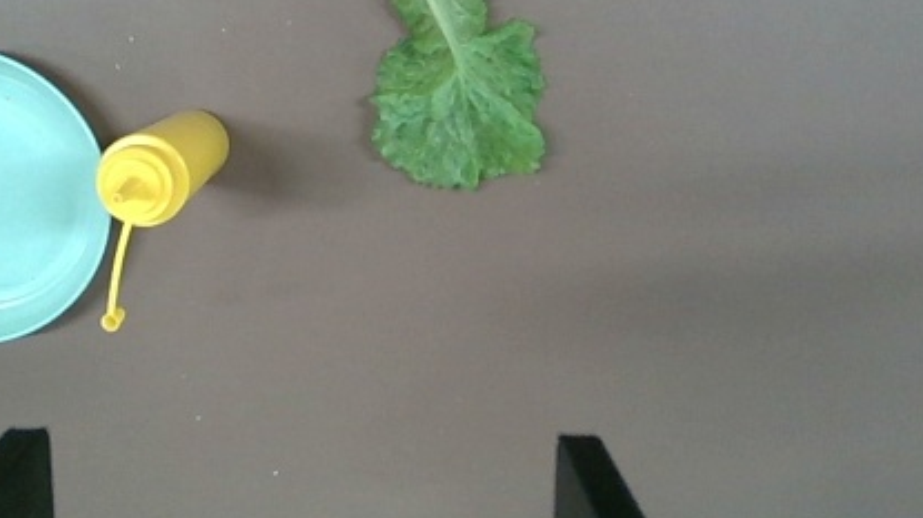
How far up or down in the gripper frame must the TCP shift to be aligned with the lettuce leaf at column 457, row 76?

5.6cm up

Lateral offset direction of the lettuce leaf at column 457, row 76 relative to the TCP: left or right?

right

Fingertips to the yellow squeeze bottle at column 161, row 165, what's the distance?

27.9cm

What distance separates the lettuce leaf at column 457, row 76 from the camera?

54.3cm

